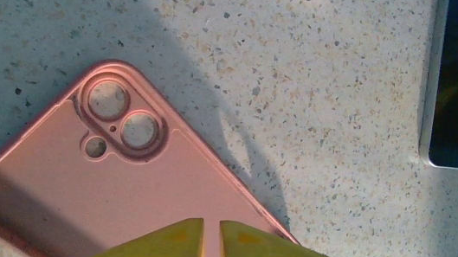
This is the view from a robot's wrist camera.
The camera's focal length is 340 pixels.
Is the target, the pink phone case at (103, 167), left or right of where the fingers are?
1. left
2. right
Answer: 1.
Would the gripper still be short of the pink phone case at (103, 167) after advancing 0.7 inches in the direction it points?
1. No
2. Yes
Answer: 2.
